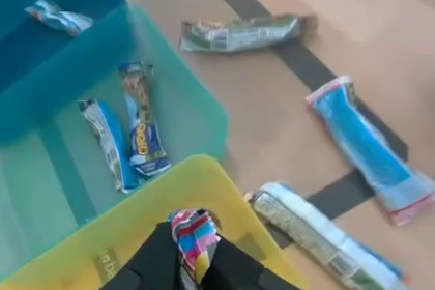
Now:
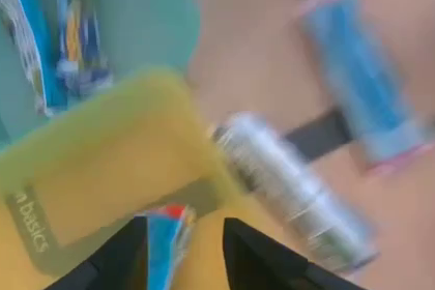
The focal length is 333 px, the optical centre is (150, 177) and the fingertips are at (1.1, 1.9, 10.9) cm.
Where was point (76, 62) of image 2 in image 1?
[143, 154]
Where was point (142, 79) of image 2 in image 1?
[190, 161]
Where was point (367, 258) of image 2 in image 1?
out of view
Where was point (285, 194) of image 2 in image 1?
[316, 240]
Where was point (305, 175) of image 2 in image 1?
[332, 225]
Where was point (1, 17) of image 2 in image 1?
[92, 130]
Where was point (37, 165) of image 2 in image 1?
[118, 231]
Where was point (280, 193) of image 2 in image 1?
[312, 240]
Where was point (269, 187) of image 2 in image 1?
[303, 236]
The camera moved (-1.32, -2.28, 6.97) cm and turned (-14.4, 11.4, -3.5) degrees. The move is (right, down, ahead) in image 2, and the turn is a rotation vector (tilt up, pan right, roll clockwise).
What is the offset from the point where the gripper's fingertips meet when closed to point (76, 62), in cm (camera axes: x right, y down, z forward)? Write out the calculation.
Match in image 1: (143, 154)
Lens distortion: small
With the camera's turn undone = (143, 154) rotated by (14.4, -11.4, 3.5) degrees = (77, 62)
Parallax in x = 77 − 76 = 1 px, too small to triangulate
Estimated depth ≈ 23.8 cm
Right of the camera = (x − centre x) × depth ÷ focal length = (76 − 150) × 23.8 ÷ 333 = -5.3 cm
Down from the camera = (y − centre y) × depth ÷ focal length = (62 − 177) × 23.8 ÷ 333 = -8.2 cm
From the fingertips = (right, down, depth) − fingertips = (-5.3, -8.2, 23.8) − (1.1, 1.9, 10.9) = (-6.4, -10.1, 12.9) cm
Between the fingers? no
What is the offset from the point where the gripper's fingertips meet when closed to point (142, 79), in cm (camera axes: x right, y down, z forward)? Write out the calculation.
Match in image 1: (190, 161)
Lens distortion: small
With the camera's turn undone = (190, 161) rotated by (14.4, -11.4, 3.5) degrees = (127, 75)
Parallax in x = 127 − 142 = -15 px
Pixels from centre = 127 − 150 = -23 px
Depth = (focal length × move right − pixels from centre × move ahead) ÷ parallax = (333 × (-1.32) − (-23) × 6.97) ÷ (-15) = (-439.56 − (-160.31)) ÷ (-15) = -279.25 ÷ (-15) = 18.6 cm
Right of the camera = (x − centre x) × depth ÷ focal length = (142 − 150) × 18.6 ÷ 333 = -0.4 cm
Down from the camera = (y − centre y) × depth ÷ focal length = (79 − 177) × 18.6 ÷ 333 = -5.5 cm
From the fingertips = (right, down, depth) − fingertips = (-0.4, -5.5, 18.6) − (1.1, 1.9, 10.9) = (-1.5, -7.4, 7.7) cm
Between the fingers? no
